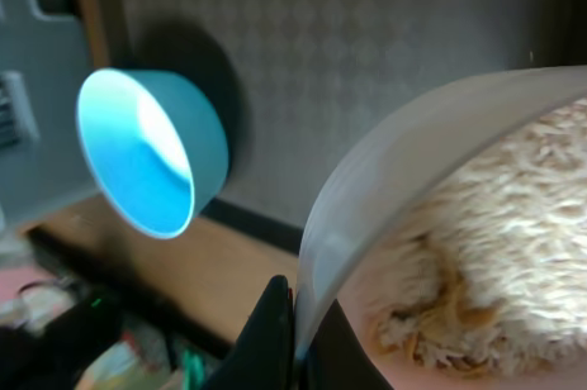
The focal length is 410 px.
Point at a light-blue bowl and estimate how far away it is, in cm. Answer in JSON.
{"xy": [148, 123], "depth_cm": 32.3}
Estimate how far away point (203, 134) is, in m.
0.265
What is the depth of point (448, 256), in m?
0.115
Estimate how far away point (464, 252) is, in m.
0.115
